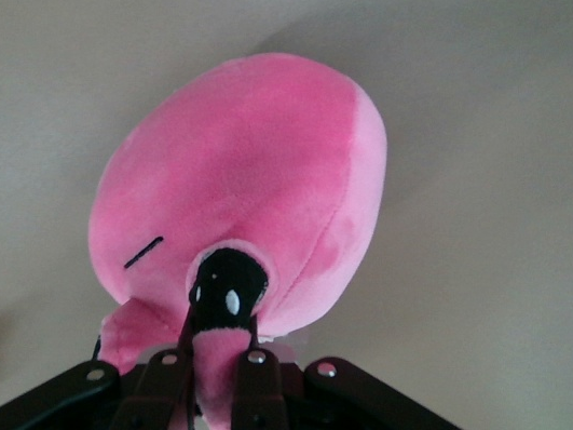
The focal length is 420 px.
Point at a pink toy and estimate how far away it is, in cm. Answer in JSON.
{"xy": [249, 178], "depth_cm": 16.7}
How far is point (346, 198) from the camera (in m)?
0.18
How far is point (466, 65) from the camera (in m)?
0.28
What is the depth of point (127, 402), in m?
0.09
